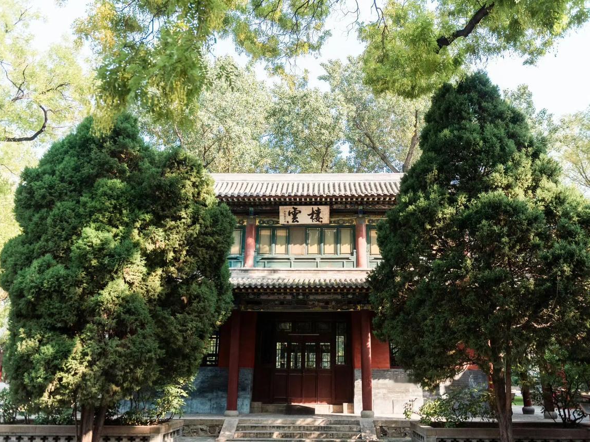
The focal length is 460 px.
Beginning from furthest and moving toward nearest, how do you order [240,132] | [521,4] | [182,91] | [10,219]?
[240,132], [10,219], [521,4], [182,91]

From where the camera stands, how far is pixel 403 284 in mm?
6404

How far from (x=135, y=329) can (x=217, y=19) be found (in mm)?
3881

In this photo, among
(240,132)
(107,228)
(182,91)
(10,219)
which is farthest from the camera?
(240,132)

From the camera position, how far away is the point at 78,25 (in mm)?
6271

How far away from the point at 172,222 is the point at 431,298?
11.9 feet

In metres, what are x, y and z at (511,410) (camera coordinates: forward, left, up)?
(6.26, -2.98, -2.62)

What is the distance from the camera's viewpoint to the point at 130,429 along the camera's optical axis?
6458 mm

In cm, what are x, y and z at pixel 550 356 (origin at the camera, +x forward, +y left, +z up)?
(649, -367, -194)

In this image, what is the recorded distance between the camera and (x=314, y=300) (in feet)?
34.9

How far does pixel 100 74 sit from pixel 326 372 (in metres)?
9.34

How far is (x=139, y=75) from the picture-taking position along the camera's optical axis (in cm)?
399

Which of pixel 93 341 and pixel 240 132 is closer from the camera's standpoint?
pixel 93 341

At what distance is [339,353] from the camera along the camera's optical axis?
1164 cm

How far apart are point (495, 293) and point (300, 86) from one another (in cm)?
1784

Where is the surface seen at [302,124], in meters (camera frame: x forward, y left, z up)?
(22.73, -0.36, 4.80)

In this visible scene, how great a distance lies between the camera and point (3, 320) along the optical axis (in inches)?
414

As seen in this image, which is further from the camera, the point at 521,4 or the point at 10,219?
the point at 10,219

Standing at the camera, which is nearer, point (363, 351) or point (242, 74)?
point (363, 351)

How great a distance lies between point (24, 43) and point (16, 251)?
239 inches

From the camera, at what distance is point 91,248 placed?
5.87 metres

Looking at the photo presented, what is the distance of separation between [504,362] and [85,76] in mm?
10228

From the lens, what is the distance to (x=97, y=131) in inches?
171
